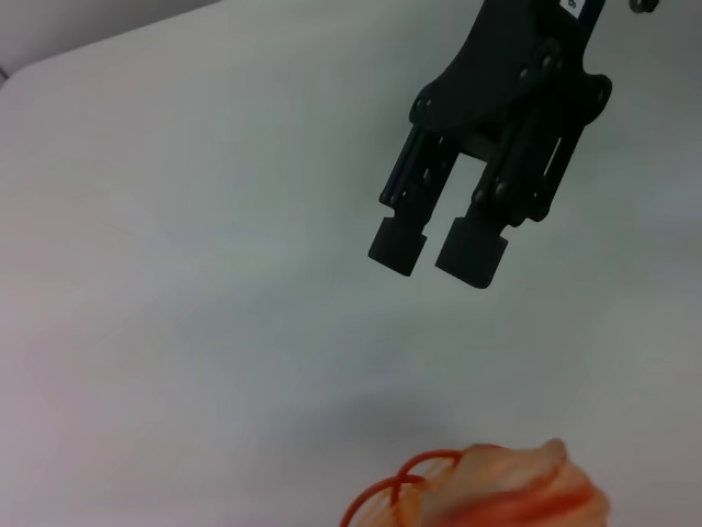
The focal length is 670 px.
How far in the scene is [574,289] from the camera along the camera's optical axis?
13.58 inches

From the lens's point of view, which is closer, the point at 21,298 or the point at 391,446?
the point at 391,446

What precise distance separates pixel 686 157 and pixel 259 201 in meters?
0.251

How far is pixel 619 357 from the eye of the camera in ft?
1.055

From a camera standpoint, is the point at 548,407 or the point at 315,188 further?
the point at 315,188

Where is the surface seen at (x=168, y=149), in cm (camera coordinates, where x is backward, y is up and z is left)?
(-48.1, 8.4, 12.6)

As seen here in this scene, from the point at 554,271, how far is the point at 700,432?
0.101 m

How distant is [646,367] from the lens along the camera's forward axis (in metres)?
0.316

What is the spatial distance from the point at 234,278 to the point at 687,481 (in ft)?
0.843

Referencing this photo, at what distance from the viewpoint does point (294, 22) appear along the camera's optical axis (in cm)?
52.1

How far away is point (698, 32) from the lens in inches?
16.34

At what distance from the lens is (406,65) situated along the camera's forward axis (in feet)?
1.523

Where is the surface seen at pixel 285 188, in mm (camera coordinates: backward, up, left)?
(-432, 51, 37)

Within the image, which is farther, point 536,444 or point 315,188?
point 315,188

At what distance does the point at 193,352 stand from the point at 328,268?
91mm

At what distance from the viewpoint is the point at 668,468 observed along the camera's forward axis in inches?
11.46

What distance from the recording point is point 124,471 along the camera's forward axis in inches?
14.02

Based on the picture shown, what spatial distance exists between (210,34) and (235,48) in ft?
0.112

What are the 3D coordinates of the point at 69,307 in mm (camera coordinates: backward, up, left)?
(-426, -26, 173)

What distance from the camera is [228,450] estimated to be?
1.137 ft

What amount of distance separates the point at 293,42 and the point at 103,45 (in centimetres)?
17.3
